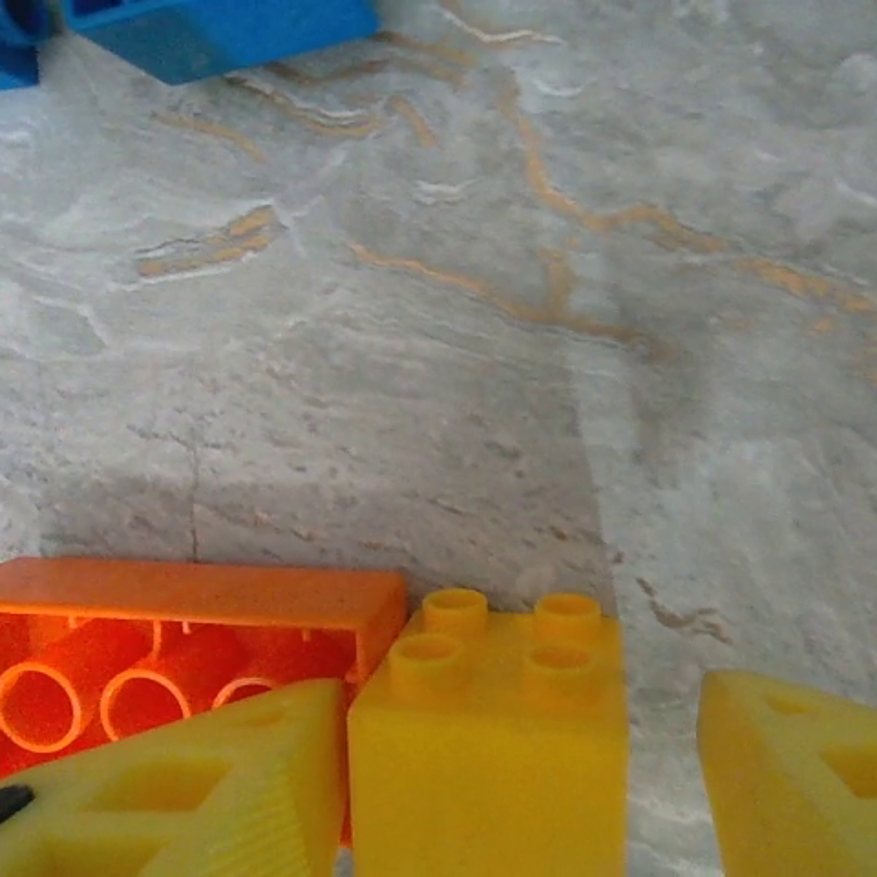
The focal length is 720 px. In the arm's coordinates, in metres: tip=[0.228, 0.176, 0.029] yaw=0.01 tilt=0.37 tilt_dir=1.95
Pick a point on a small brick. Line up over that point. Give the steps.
Small brick: pixel (488, 742)
Where the gripper would land: (525, 709)
Error right in the picture: about -0.002 m
Error up in the picture: about 0.004 m
Picture right, in the arm's axes = (cos(yaw), sin(yaw)) = (cos(0.01), sin(0.01)) = (1.000, 0.010)
Picture up, in the arm's axes = (-sin(yaw), cos(yaw)) = (-0.010, 1.000)
Move = error right * picture right + error up * picture up = -0.002 * (1.000, 0.010) + 0.004 * (-0.010, 1.000) = (-0.002, 0.004) m
New position = tip + move = (0.228, 0.176) + (-0.002, 0.004) = (0.226, 0.180) m
Length of the move = sqrt((-0.002)^2 + 0.004^2) = 0.004 m
Lined up before moving (within 0.02 m)? 0.004 < 0.02, so yes
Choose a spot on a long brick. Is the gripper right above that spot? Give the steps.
Long brick: pixel (150, 667)
Where the gripper would land: (525, 709)
Error right in the picture: about -0.050 m
Error up in the picture: about 0.005 m
Picture right, in the arm's axes = (cos(yaw), sin(yaw)) = (cos(0.01), sin(0.01)) = (1.000, 0.010)
Picture up, in the arm's axes = (-sin(yaw), cos(yaw)) = (-0.010, 1.000)
Move = error right * picture right + error up * picture up = -0.050 * (1.000, 0.010) + 0.005 * (-0.010, 1.000) = (-0.050, 0.005) m
New position = tip + move = (0.228, 0.176) + (-0.050, 0.005) = (0.178, 0.181) m
Length of the move = sqrt((-0.050)^2 + 0.005^2) = 0.050 m
Lined up (within 0.02 m)? 0.050 >= 0.02, so no
